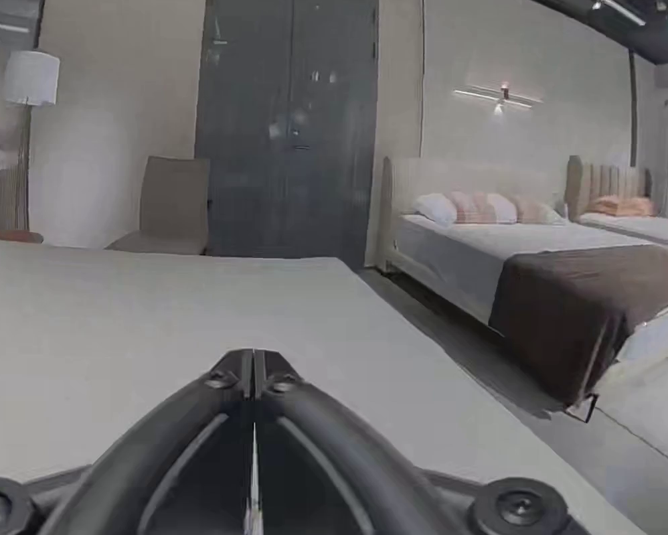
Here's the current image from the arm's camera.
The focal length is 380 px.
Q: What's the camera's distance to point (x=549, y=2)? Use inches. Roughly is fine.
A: approx. 128 inches
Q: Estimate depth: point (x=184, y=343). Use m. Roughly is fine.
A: approx. 0.72 meters
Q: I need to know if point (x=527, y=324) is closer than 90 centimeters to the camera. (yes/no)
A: no
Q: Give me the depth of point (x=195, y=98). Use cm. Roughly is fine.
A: approx. 250 centimeters
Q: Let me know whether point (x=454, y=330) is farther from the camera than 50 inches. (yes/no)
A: yes
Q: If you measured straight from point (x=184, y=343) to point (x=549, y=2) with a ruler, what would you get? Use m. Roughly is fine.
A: approx. 4.89 meters
